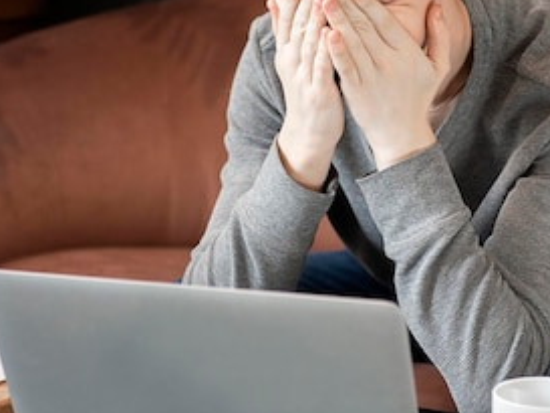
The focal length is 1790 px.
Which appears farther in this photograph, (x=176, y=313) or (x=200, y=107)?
(x=200, y=107)

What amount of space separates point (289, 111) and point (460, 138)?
22 centimetres

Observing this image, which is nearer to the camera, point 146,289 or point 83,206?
point 146,289

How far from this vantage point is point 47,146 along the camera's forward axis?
2625 millimetres

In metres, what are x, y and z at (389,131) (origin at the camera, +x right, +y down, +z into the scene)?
(0.10, -0.07, 1.62)

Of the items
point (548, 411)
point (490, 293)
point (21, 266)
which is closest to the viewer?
point (548, 411)

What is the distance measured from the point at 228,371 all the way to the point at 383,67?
0.42 metres

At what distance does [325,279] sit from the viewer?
2.07 m

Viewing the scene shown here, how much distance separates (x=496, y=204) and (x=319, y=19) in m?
0.29

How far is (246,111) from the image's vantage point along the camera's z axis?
1.86 metres

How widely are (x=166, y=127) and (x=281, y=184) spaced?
3.29 feet

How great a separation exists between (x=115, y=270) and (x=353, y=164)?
28.1 inches

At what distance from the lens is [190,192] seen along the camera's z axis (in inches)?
105

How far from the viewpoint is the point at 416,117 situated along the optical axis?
1.62 meters

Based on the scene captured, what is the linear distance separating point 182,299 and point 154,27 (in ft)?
5.03

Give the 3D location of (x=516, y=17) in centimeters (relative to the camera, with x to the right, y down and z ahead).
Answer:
(25, -19, 182)

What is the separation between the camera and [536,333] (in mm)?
1610

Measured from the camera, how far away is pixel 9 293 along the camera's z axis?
133 centimetres

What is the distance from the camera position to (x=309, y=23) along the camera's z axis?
5.32ft

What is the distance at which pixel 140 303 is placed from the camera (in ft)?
4.24

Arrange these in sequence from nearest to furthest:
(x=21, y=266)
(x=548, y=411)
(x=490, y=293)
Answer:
1. (x=548, y=411)
2. (x=490, y=293)
3. (x=21, y=266)

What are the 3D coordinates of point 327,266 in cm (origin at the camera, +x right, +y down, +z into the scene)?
(6, 7, 209)

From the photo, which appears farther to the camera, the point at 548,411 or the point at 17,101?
the point at 17,101
